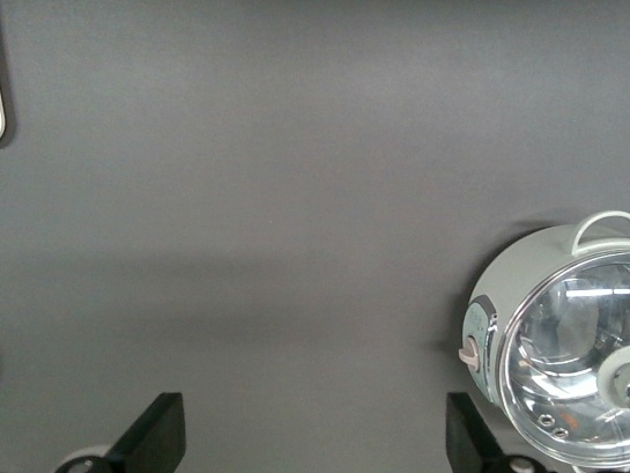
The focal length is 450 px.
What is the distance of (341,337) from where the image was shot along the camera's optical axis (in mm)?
589

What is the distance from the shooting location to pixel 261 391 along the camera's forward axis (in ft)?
2.011

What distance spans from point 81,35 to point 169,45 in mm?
101

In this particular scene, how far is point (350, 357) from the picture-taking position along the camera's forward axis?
1.951 ft

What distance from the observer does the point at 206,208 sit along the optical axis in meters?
0.562

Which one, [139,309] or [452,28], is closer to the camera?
[452,28]

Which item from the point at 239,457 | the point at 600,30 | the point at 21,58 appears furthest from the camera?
the point at 239,457

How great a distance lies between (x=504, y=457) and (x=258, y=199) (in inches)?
18.59

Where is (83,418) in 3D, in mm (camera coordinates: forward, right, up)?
(636, -327, -257)

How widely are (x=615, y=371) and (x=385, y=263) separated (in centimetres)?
26.9

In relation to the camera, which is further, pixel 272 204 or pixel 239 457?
pixel 239 457

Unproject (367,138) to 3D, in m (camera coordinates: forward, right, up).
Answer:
(0.532, 0.062, 0.116)

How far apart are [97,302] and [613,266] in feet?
2.045

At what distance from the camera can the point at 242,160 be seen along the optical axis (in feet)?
1.793

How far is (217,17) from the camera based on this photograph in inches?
20.26

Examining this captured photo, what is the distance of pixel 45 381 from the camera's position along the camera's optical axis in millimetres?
627

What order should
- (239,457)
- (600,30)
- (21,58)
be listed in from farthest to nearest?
(239,457)
(21,58)
(600,30)

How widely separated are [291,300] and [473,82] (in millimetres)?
343

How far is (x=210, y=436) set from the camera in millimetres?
632

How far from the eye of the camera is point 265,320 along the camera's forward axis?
590 millimetres

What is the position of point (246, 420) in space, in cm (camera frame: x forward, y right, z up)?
(62.3, -9.6, -25.8)

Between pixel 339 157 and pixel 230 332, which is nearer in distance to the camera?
pixel 339 157

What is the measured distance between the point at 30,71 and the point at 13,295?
0.937ft
